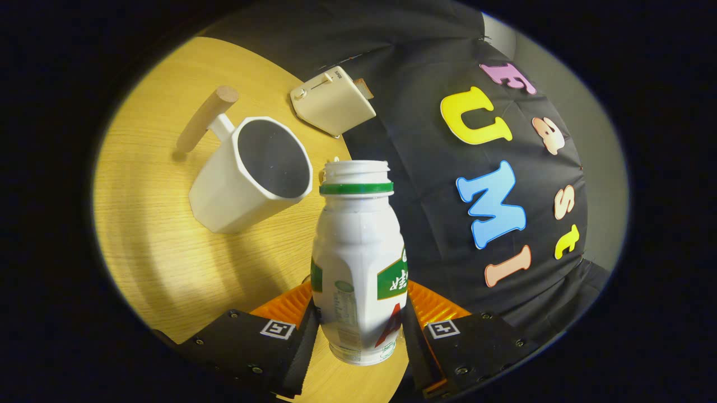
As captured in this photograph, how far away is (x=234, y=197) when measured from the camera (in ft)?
0.317

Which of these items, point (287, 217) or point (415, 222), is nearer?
point (287, 217)

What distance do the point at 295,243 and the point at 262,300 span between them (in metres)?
0.106

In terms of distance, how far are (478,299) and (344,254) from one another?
100.0cm

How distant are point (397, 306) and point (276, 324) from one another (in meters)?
0.071

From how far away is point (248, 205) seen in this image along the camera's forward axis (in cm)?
10.1

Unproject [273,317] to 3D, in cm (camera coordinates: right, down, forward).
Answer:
(-5.2, 7.1, 7.7)

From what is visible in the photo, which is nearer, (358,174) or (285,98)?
(358,174)

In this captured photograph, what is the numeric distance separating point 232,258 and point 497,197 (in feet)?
2.855

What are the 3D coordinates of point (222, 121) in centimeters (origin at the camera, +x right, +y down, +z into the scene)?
(-9.3, -6.6, 7.9)

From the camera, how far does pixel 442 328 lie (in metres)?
0.063

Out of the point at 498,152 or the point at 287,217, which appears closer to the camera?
the point at 287,217

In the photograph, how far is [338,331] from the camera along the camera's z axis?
0.093 meters

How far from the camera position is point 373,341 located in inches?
3.53

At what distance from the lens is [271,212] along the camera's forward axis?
126 mm

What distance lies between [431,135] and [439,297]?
75.1 centimetres

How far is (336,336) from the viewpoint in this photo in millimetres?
95

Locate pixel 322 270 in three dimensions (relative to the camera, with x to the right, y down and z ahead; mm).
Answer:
(-22, 37, 90)

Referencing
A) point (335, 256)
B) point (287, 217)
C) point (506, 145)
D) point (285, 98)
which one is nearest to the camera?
point (335, 256)

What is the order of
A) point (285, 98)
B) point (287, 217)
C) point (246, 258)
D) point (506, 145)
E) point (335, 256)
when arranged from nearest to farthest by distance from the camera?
point (335, 256), point (246, 258), point (287, 217), point (285, 98), point (506, 145)

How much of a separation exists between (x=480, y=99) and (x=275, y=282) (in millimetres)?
1040

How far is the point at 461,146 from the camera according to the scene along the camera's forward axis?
65.3 cm

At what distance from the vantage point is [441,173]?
2.265 ft
